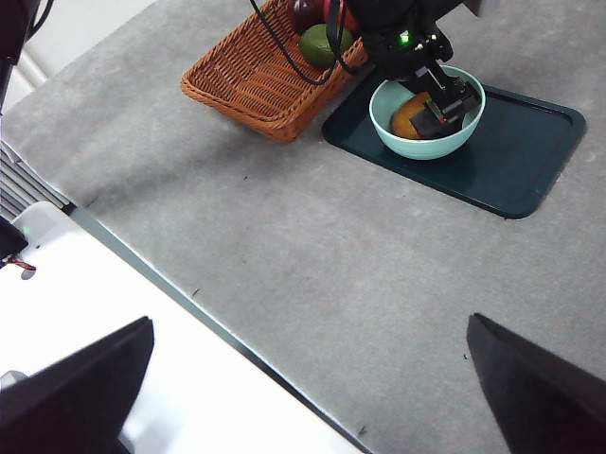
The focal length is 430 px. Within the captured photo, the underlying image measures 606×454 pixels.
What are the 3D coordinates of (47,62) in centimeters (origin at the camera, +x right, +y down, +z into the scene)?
(-83.1, -51.6, 135.4)

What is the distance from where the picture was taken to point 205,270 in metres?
0.467

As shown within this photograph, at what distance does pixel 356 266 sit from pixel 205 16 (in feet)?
1.891

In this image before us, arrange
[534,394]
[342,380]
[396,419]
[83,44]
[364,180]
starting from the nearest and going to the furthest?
[534,394] < [396,419] < [342,380] < [364,180] < [83,44]

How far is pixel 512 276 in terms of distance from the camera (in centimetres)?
39.4

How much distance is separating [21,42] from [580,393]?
1.561 ft

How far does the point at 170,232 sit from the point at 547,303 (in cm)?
40.1

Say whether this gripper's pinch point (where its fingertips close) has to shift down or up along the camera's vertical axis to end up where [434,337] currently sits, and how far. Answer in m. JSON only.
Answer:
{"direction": "down", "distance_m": 0.069}

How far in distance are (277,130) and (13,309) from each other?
0.367 meters

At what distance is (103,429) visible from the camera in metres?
0.099

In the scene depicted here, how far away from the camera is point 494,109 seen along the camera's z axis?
504 mm

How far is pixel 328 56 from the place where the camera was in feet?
1.817

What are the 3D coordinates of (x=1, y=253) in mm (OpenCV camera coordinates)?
(-371, 34, 513)

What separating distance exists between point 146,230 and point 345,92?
0.314 m

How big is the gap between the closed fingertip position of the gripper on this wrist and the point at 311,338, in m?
0.288

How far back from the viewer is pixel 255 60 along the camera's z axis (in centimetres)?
62.3

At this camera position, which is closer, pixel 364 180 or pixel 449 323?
pixel 449 323

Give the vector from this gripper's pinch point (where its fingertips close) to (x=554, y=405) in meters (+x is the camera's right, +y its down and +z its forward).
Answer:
(0.047, 0.006, -0.038)

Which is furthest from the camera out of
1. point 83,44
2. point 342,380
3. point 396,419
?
point 83,44

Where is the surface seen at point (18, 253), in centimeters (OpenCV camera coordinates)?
(-36.3, 3.5, 53.2)

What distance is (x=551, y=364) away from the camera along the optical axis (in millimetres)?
91

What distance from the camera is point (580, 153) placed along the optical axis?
0.449 m

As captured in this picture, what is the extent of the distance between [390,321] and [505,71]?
0.358 m

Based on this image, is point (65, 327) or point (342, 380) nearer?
point (342, 380)

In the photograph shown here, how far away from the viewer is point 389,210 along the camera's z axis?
0.461 meters

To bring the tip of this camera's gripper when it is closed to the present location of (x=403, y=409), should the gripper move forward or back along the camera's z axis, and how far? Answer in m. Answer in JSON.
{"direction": "forward", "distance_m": 0.229}

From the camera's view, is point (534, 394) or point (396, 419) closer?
point (534, 394)
